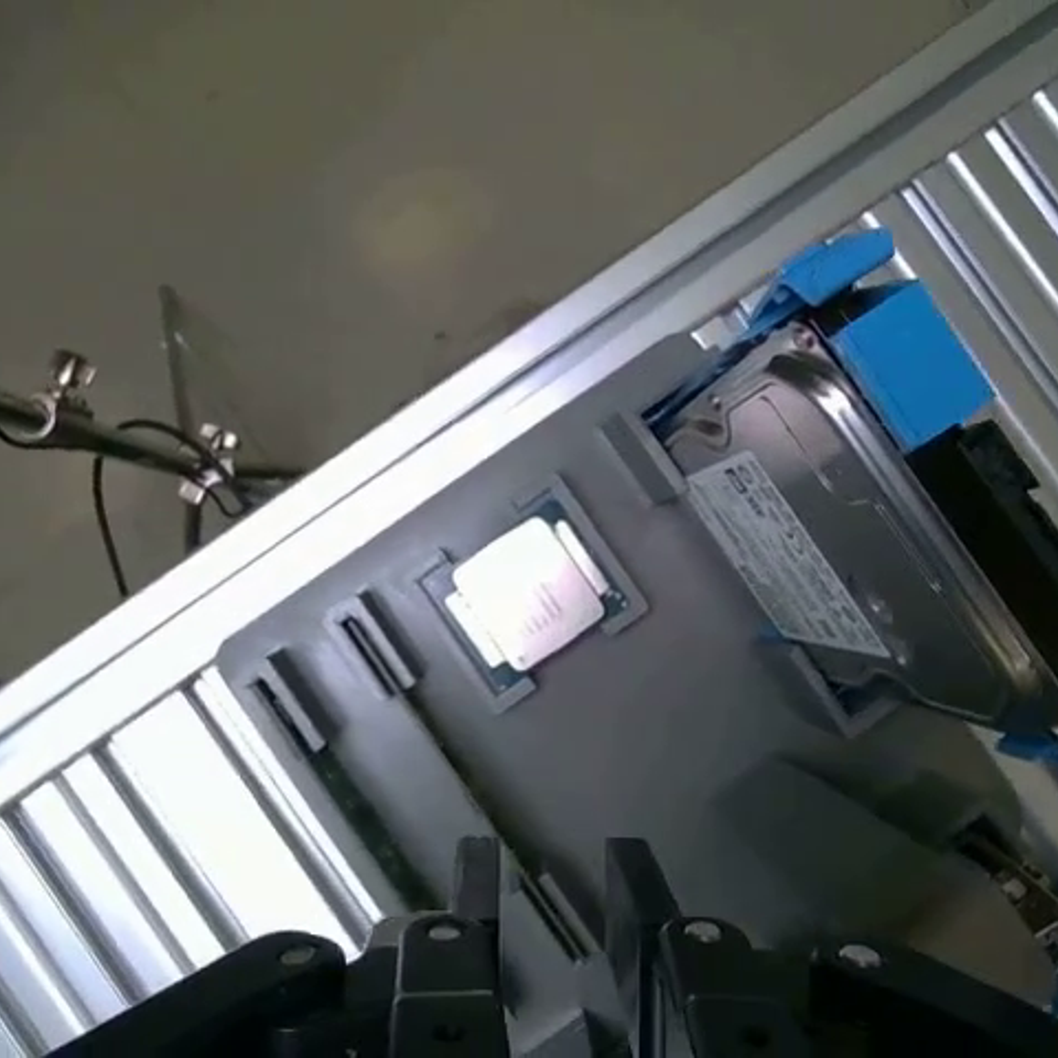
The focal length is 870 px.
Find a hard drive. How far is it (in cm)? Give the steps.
Position in the image: (803, 490)
Edges: (723, 374), (959, 715)
Apparent size = √((959 - 723)² + (715 - 374)²) = 415 px
True size ≈ 9.4 cm
Depth = focal length × true size / apparent size = 870 × 9.4 / 415 = 19.7 cm
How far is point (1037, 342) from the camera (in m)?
0.32
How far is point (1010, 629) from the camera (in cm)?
16.0
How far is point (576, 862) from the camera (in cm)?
30.3
